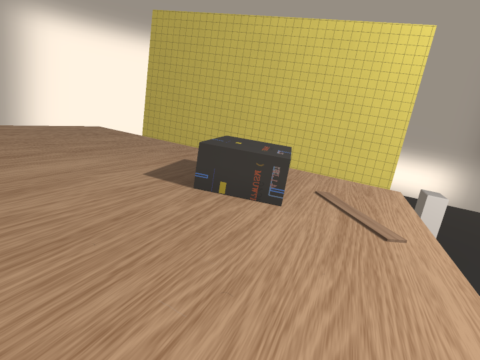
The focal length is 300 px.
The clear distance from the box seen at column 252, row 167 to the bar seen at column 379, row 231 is 0.056 meters.
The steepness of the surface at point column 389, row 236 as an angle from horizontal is 2°.
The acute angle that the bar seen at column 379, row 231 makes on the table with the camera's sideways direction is 79°.
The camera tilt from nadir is 77°.
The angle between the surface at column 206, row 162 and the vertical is 0°.
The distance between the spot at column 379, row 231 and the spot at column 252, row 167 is 0.185 meters.
